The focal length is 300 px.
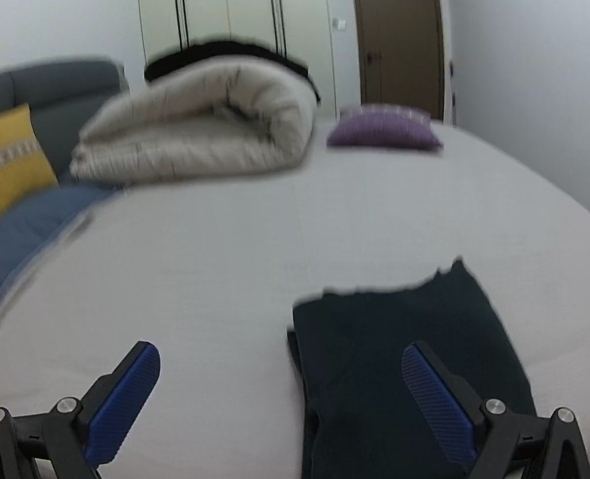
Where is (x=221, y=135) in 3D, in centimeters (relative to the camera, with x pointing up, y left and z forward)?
(31.1, 21.5, 83.0)

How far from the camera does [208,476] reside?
200mm

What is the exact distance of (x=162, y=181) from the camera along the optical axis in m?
0.904

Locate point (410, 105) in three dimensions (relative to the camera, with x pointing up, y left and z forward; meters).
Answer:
(1.363, -1.175, 2.624)

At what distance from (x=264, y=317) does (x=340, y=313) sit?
4.20 inches

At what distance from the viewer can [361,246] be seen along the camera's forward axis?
50.5cm

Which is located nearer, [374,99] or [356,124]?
[356,124]

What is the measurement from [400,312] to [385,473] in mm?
186

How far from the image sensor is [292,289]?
42.5 cm

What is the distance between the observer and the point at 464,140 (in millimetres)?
1094

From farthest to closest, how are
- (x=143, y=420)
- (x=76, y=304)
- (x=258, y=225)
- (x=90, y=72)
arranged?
(x=90, y=72)
(x=258, y=225)
(x=76, y=304)
(x=143, y=420)

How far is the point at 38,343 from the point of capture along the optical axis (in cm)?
33.0

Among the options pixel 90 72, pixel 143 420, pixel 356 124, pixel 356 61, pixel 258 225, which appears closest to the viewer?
pixel 143 420

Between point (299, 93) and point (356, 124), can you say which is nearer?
point (299, 93)

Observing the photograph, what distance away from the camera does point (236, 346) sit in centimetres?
33.8

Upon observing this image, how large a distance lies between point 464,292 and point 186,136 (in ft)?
2.743

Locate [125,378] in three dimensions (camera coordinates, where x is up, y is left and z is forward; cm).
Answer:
(-4.3, 5.3, 7.4)

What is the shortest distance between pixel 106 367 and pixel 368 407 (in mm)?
323

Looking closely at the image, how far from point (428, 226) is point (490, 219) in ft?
0.536

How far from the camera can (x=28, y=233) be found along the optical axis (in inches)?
21.83

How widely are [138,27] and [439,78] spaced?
2.822 metres

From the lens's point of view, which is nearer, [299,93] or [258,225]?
[258,225]

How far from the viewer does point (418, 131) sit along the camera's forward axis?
0.932 meters
